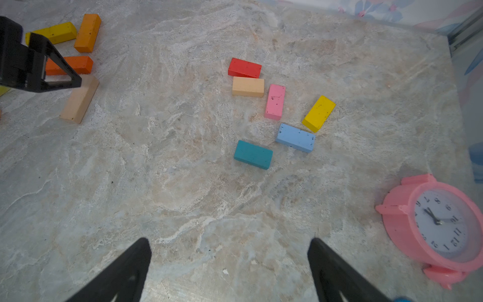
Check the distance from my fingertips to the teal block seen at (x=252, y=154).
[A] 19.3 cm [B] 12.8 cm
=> A
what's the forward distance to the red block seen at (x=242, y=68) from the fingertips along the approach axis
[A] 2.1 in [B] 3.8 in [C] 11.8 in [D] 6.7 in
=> C
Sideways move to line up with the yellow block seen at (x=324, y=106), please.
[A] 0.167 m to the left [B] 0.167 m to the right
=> B
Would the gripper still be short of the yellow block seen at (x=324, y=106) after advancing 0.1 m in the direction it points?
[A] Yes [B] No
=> A
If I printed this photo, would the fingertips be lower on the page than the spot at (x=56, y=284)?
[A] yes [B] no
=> B
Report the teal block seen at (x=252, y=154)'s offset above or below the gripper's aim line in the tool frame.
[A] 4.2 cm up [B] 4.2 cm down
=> B
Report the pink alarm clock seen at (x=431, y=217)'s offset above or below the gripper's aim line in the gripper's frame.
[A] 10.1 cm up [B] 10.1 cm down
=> B
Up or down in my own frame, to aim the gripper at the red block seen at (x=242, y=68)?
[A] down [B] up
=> B
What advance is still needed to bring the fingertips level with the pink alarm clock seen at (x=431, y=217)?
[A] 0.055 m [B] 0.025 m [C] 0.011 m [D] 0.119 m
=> D
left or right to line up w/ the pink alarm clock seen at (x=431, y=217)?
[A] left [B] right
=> B
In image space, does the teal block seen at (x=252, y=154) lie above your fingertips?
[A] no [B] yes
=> B
